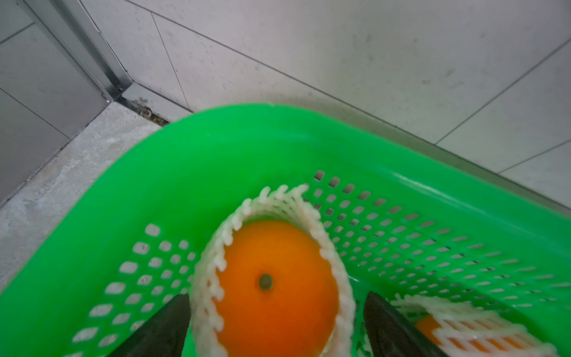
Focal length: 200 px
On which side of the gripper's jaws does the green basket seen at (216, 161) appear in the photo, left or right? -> Left.
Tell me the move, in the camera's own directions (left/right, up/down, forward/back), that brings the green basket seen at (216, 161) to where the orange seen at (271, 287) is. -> Right: 0.024 metres; down: 0.052 metres; forward: 0.002 metres.
